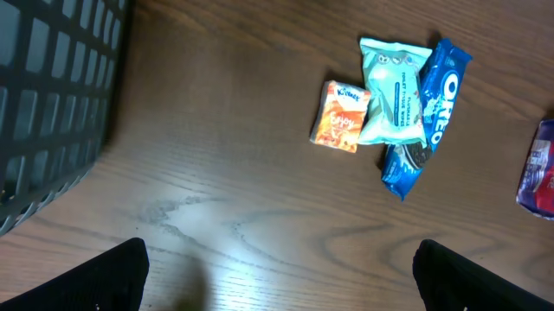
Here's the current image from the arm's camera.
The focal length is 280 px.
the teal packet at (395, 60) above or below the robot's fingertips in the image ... Above.
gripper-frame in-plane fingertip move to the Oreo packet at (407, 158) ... Right 15.3 cm, then down 7.7 cm.
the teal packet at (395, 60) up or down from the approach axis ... Up.
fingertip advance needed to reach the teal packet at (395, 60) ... 25.5 cm.
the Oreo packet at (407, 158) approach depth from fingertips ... 22.9 cm.
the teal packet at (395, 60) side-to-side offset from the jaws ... Right 12.9 cm.
